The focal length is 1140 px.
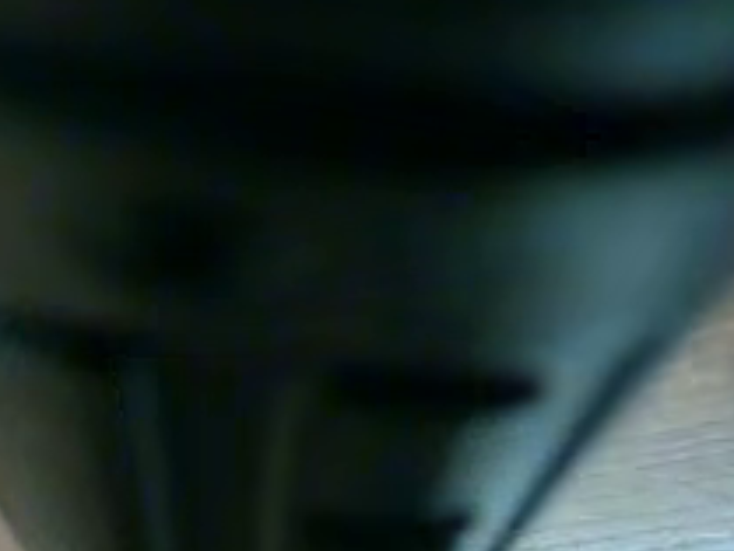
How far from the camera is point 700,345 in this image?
0.823 ft

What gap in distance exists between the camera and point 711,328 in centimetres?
25.0

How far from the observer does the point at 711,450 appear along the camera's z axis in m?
0.250

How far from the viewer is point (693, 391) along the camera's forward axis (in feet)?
0.823
